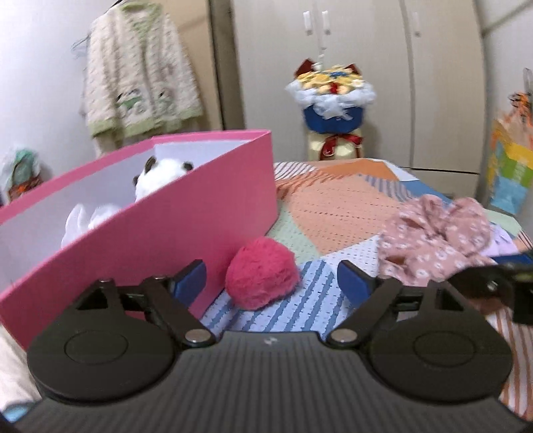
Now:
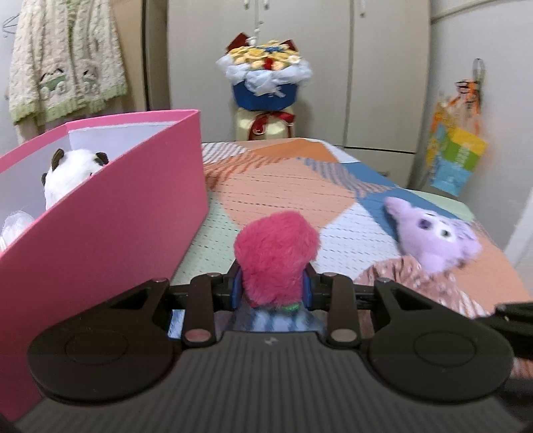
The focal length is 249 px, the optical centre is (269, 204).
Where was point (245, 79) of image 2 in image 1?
[313, 103]
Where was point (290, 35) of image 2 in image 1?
[352, 59]
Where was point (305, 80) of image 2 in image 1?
[370, 103]
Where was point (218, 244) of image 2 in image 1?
[283, 243]
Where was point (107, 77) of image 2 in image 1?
[183, 99]
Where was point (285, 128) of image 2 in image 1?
[353, 149]
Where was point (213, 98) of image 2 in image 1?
[285, 121]
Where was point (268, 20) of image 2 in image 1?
[331, 45]
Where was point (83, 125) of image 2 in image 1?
[168, 140]
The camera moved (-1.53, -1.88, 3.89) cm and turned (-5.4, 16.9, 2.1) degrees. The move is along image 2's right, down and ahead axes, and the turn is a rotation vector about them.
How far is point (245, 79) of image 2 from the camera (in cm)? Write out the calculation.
Match in image 1: (313, 103)
Lens distortion: too large to triangulate
Estimated depth ~ 59.6 cm
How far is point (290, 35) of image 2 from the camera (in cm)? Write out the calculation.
Match in image 1: (352, 59)
Lens distortion: too large to triangulate
Estimated depth ~ 74.2 cm
